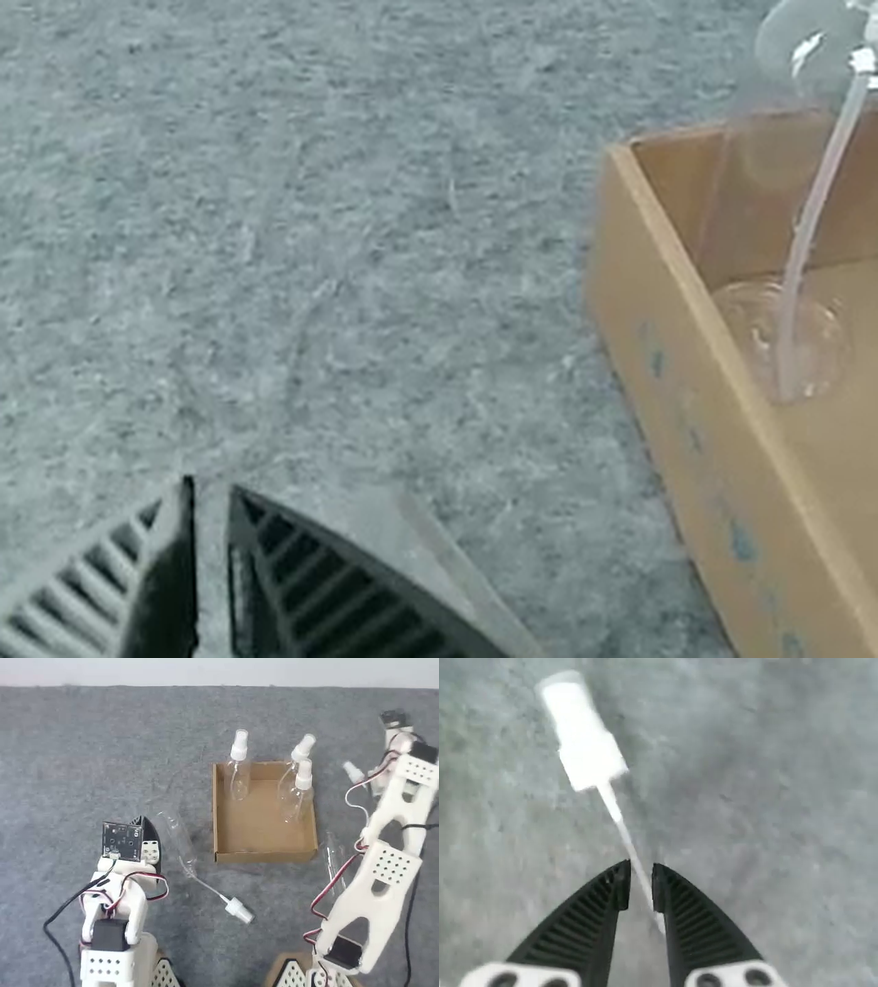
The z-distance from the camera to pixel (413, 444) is 32.6 centimetres.
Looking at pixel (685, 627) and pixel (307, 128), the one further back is pixel (307, 128).
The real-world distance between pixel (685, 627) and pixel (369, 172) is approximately 19.9 centimetres.
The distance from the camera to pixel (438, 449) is 32.5 centimetres.
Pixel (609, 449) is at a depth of 32.4 centimetres.
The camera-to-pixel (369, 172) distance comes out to 40.7 centimetres.
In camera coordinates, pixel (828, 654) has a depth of 22.3 centimetres.
